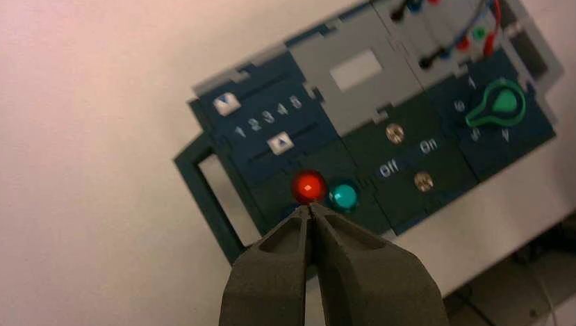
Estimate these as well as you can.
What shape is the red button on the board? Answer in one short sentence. The red button is round.
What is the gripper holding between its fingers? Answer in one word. Nothing
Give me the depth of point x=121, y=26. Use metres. 0.375 m
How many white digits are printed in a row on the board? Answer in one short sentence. There are five white digits in a row.
